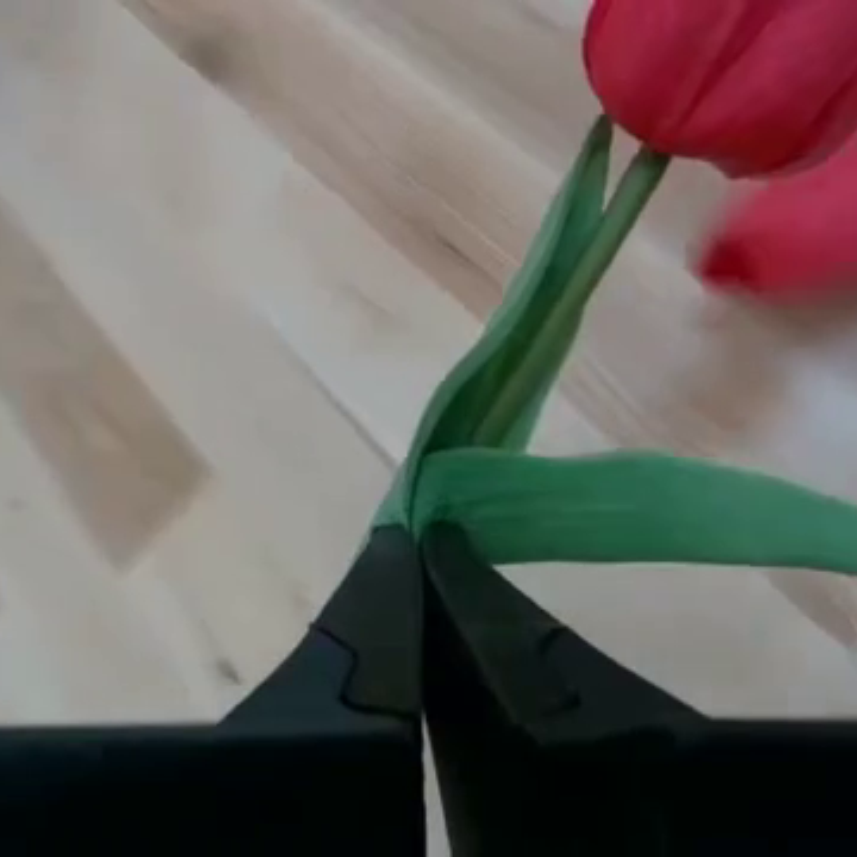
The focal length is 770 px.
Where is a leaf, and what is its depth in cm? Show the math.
Position in the image: (620, 508)
Opposite edges: (680, 560), (685, 460)
Size in pixels = √((685 − 680)² + (560 − 460)²) = 100 px
Physical size ≈ 1.5 cm
Distance = focal length × physical size ÷ size in pixels = 770 × 1.5 ÷ 100 = 11.6 cm
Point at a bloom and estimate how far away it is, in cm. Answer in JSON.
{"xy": [741, 82], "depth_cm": 9.7}
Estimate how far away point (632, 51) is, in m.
0.10
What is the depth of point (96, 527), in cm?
25.6
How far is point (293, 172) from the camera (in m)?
0.25
